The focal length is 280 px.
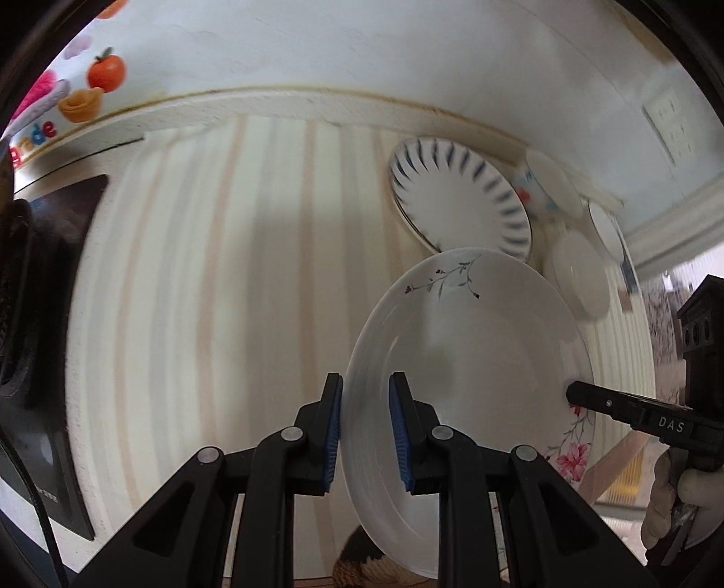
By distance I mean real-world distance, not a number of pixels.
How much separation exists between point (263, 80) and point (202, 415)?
0.334m

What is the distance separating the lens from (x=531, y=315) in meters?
0.160

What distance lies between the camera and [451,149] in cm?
32.6

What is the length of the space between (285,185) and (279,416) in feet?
0.733

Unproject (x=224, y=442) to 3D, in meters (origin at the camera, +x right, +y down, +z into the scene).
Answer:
(-0.114, 0.111, 0.186)

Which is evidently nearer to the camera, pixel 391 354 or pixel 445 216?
pixel 391 354

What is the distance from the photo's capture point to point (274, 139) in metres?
0.274

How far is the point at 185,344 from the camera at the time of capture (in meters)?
0.199

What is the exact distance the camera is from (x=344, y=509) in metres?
0.192

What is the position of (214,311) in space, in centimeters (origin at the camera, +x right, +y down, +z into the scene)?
(-12.9, 0.4, 21.4)

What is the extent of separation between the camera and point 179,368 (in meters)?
0.192

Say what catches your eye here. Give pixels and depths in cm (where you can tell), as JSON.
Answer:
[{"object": "cream striped mat", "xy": [204, 281], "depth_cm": 21.7}, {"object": "dark cooktop panel", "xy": [50, 353]}]

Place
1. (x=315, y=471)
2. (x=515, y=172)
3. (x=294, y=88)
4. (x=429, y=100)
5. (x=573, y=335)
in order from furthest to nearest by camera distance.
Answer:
(x=515, y=172) → (x=429, y=100) → (x=294, y=88) → (x=573, y=335) → (x=315, y=471)

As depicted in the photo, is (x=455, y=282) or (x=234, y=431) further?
(x=234, y=431)

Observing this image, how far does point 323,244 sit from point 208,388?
0.545 ft

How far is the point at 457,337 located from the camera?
15.3 cm

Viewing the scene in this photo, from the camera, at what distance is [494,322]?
15.8 cm

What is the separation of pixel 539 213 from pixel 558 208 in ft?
0.114
